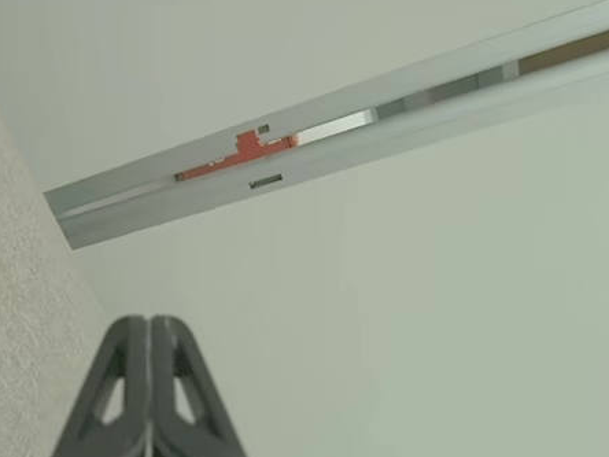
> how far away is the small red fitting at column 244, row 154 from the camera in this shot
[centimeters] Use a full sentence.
The distance from the camera to the small red fitting at column 244, row 154 is 72.3 cm.
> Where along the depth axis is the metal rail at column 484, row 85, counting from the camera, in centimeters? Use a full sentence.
The estimated depth of the metal rail at column 484, row 85 from the camera is 72.6 cm.
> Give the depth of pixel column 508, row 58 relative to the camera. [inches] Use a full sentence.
The range from the camera to pixel column 508, row 58 is 28.1 in.
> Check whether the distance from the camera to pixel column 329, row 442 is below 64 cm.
No.
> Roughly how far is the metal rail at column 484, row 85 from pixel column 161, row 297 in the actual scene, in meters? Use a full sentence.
The distance separating the metal rail at column 484, row 85 and pixel column 161, row 297 is roughly 0.400 m.
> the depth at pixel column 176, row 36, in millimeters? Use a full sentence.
Pixel column 176, row 36 sits 662 mm from the camera.
